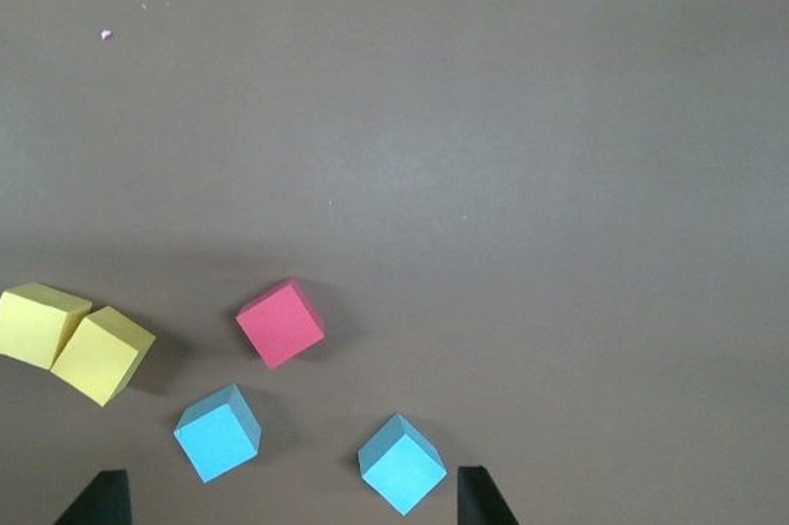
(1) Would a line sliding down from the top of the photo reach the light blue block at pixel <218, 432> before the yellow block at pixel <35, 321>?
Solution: no
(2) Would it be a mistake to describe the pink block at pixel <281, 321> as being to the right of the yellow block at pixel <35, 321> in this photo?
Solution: no
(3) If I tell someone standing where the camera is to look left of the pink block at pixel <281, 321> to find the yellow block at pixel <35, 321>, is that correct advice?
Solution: yes
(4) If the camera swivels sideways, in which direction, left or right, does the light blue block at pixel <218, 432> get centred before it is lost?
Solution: left
